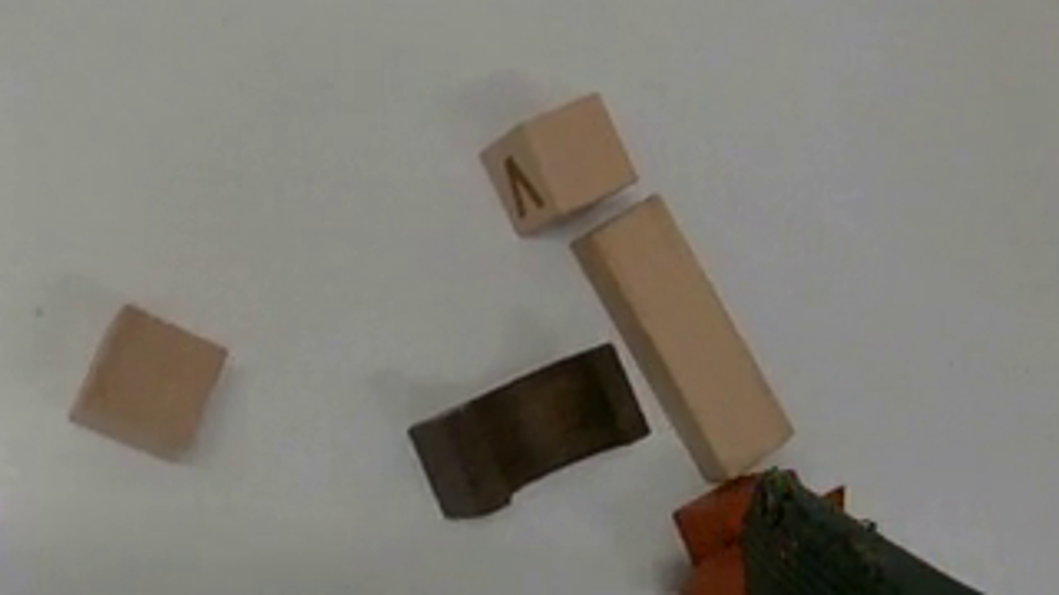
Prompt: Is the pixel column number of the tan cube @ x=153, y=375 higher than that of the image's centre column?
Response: no

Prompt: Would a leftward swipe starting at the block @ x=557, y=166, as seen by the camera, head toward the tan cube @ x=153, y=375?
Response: yes

